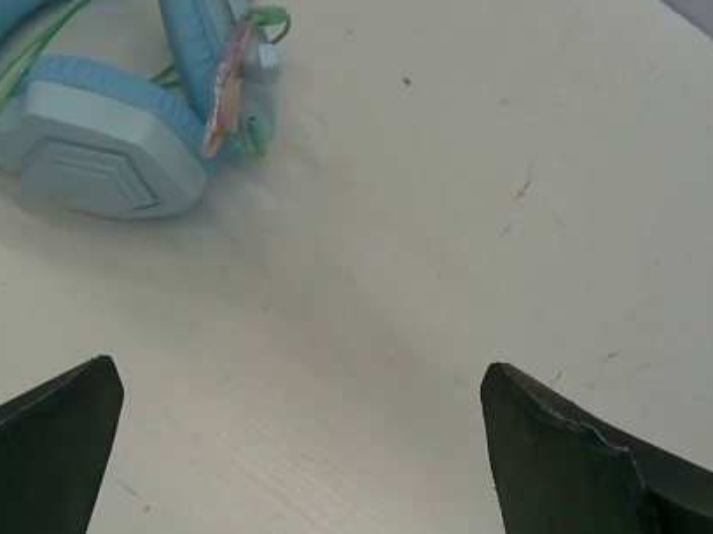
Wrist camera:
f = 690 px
### Work out whether pixel 306,74 or pixel 152,479 is the more distant one.
Looks like pixel 306,74.

### i need the depth for pixel 228,374
Use cm.
The depth is 39.3 cm.

### depth from camera for pixel 420,403
Use cm.
40.9 cm.

### How far is pixel 505,260 from me, looking through this camera? Use cm.
I'd say 45.6 cm.

### How far off is pixel 362,166 from whoever took this picture? Use cm.
Maybe 46.1 cm.

### Please estimate how far pixel 152,479 lies from pixel 306,74. Use cm.
I'd say 28.4 cm.

### Along the viewing direction, how far away is pixel 477,161? Use cm.
Roughly 48.0 cm.

